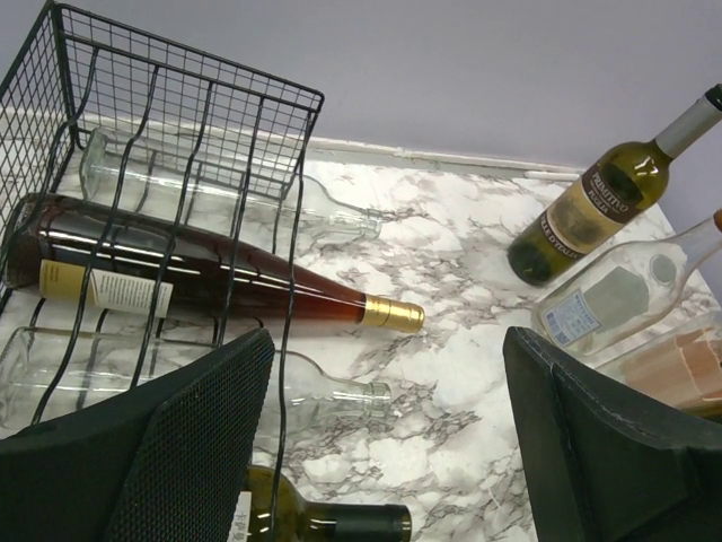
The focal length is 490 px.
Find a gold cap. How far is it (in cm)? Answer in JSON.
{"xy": [394, 315], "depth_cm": 45.3}
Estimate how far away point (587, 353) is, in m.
0.56
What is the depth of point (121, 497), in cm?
6.8
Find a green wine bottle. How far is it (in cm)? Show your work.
Position in the image: (619, 186)
Edges: (604, 155), (645, 209)
Apparent size = sqrt((645 - 604)^2 + (209 - 155)^2) = 68 px
Physical size: about 7.0 cm
Distance = focal length * physical size / apparent size = 490 * 7.0 / 68 = 50.4 cm
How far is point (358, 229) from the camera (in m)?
0.49
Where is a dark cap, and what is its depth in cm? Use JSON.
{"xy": [720, 95], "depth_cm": 42.7}
